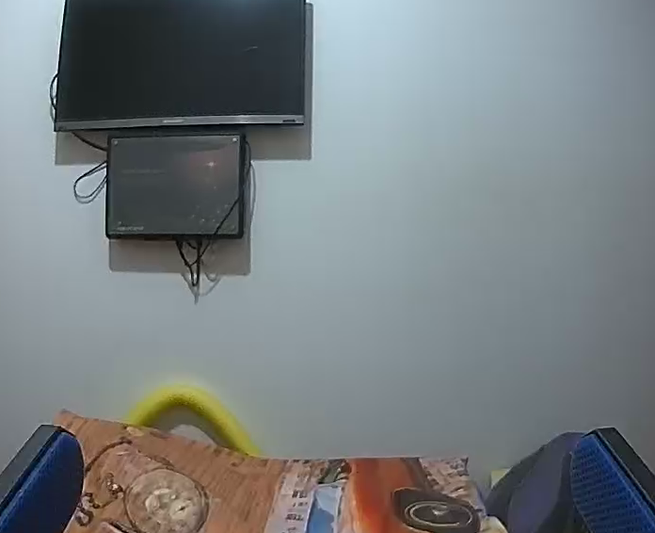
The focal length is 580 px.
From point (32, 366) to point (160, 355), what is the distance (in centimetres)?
42.4

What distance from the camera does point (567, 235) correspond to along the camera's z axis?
1688 mm

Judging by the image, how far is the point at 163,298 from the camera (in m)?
1.63

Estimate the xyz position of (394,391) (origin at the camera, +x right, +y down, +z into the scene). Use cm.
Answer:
(19.8, 36.7, 168.2)

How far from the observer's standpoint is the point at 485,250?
5.489 feet

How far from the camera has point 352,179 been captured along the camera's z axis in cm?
163.9

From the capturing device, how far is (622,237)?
170.2 centimetres

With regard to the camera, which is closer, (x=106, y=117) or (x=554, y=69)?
(x=106, y=117)

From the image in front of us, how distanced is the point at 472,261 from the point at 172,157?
2.966 ft

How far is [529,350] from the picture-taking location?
1702 millimetres

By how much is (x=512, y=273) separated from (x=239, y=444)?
94.7 centimetres

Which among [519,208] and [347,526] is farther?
[519,208]

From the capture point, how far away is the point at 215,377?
164.8 cm

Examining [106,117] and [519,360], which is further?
[519,360]

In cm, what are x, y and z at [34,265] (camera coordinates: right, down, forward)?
(-88.0, -0.6, 159.5)

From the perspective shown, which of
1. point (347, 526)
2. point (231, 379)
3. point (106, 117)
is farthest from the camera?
point (231, 379)

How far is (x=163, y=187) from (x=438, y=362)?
93.1 cm

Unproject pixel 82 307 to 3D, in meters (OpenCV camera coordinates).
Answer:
(-0.724, 0.120, 1.612)

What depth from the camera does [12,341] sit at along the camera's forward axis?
1.60 m

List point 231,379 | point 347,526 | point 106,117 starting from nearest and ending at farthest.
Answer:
point 347,526
point 106,117
point 231,379

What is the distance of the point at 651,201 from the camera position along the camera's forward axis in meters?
1.70

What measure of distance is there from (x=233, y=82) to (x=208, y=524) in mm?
1167

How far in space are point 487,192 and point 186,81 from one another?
3.013 ft
